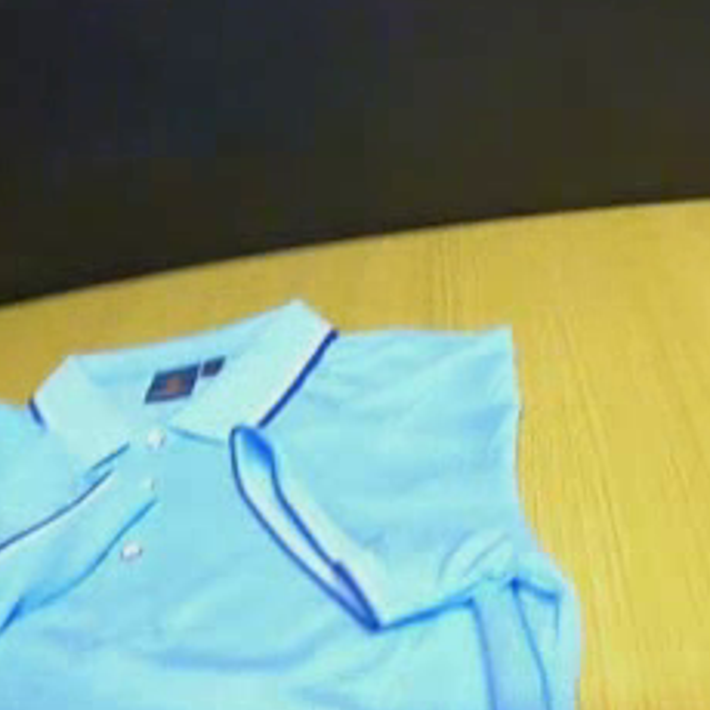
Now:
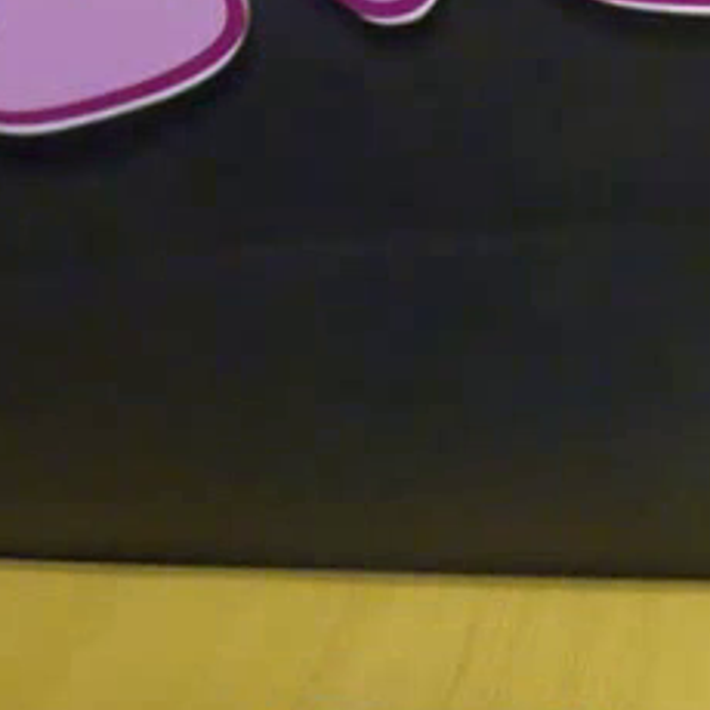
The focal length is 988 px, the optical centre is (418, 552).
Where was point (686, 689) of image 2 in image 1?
[379, 290]
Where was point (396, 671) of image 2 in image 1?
[156, 323]
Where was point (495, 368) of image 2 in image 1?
[203, 62]
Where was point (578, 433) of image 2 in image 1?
[268, 107]
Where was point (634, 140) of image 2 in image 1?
out of view
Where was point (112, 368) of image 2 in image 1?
out of view
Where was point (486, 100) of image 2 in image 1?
out of view
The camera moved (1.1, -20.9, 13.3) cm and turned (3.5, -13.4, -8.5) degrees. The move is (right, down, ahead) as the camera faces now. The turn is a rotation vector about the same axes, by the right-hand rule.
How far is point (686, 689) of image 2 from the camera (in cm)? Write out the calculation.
In image 1: (379, 290)
Lens distortion: too large to triangulate
Depth by eye ≈ 44.3 cm
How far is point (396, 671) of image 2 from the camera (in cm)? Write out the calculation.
In image 1: (156, 323)
Lens distortion: too large to triangulate
Depth by eye ≈ 49.6 cm
